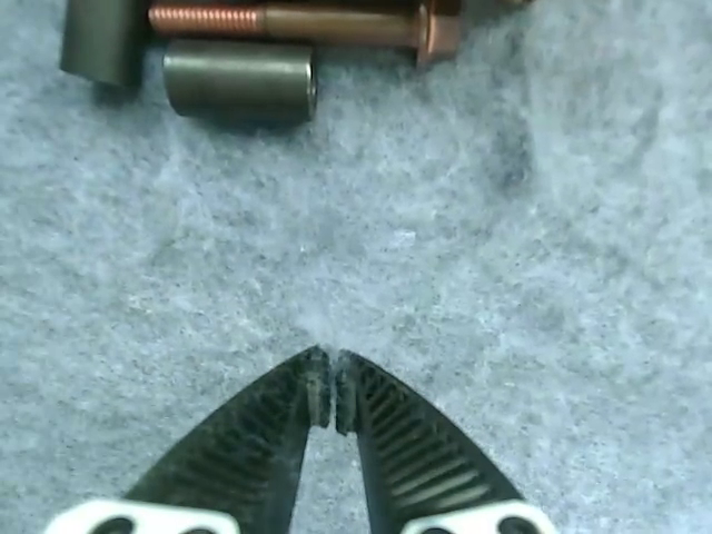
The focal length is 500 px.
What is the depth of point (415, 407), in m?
0.106
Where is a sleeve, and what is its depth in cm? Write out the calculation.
Location: (238, 78)
Endpoints: (164, 81), (316, 86)
Size in pixels = sqrt((316 - 164)**2 + (86 - 81)**2) = 152 px
True size ~ 3.6 cm
Depth = focal length * true size / size in pixels = 500 * 3.6 / 152 = 11.8 cm
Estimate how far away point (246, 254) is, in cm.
14.1
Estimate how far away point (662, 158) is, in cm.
13.0
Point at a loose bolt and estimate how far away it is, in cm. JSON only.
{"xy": [302, 19], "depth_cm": 11.9}
